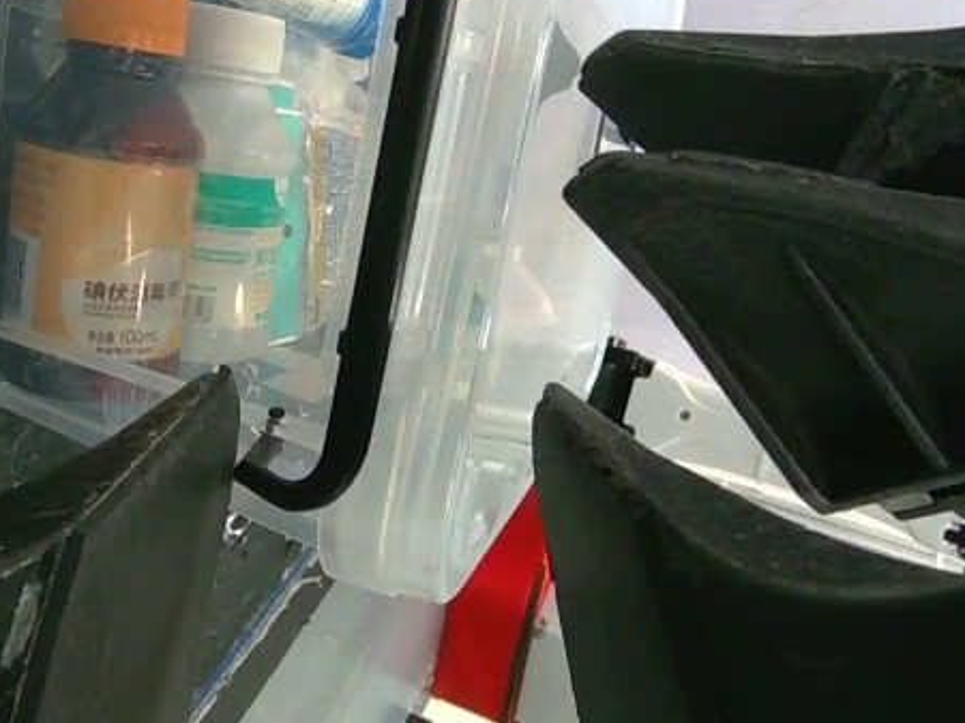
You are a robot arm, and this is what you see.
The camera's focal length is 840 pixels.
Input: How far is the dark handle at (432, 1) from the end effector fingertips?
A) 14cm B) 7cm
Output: B
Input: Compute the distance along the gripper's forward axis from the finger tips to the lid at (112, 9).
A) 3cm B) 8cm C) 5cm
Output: B
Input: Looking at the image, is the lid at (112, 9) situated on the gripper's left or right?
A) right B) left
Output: B
